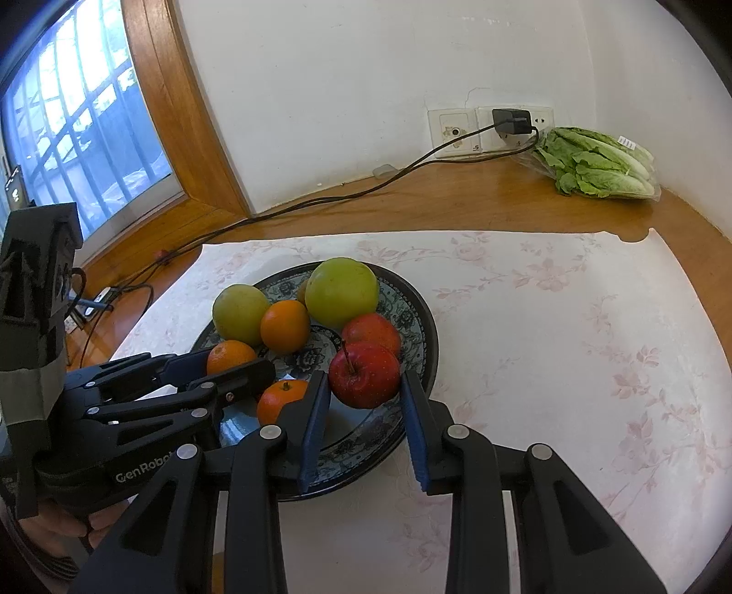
**Against the white cloth at (583, 345), is the patterned plate at (359, 438) positioned right or left in this shot?**
left

**To reach the white cloth at (583, 345), does the red apple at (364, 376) need to go left or right, judging by the image?**
right

**Does the red apple have a width larger than 4.8 centimetres?**
Nope

**For the patterned plate at (359, 438) to reach the white cloth at (583, 345), which vertical direction in the image does it need to move?**
up

